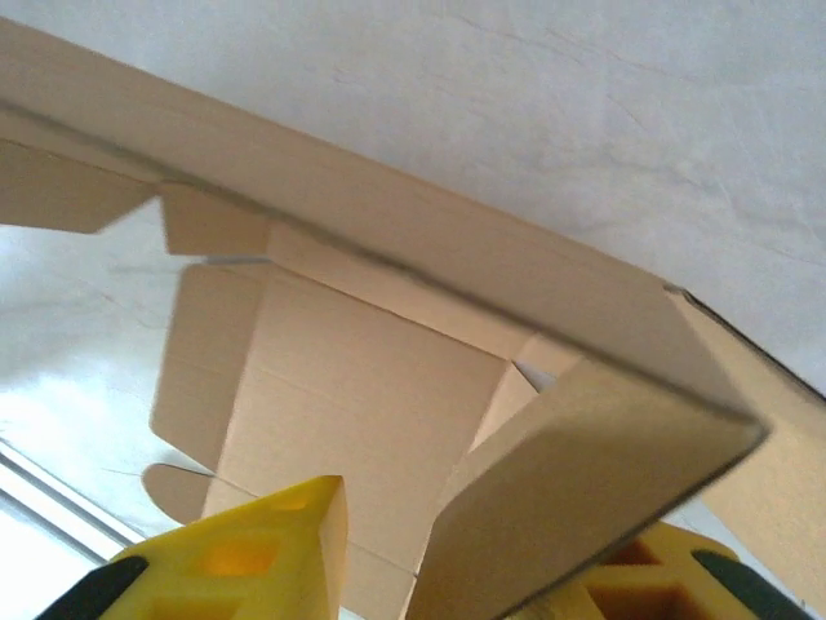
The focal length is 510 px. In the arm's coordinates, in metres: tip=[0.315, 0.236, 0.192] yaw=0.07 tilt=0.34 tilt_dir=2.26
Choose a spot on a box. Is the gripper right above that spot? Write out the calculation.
Box: pixel (374, 326)
Where the gripper would land: (481, 317)
Offset right in the image ≈ -0.058 m
Offset up in the image ≈ -0.006 m
Image right, in the arm's axes = (cos(yaw), sin(yaw)) = (cos(0.07), sin(0.07)) = (0.998, 0.070)
Image up, in the arm's axes = (-sin(yaw), cos(yaw)) = (-0.070, 0.998)
Move = offset right × image right + offset up × image up = -0.058 × (0.998, 0.070) + (-0.006) × (-0.070, 0.998) = (-0.057, -0.010) m
Target = tip + move = (0.315, 0.236) + (-0.057, -0.010) = (0.258, 0.226) m
Distance to move = √((-0.057)² + (-0.010)²) = 0.058 m
Lined up (within 0.02 m)? 0.058 ≥ 0.02, so no
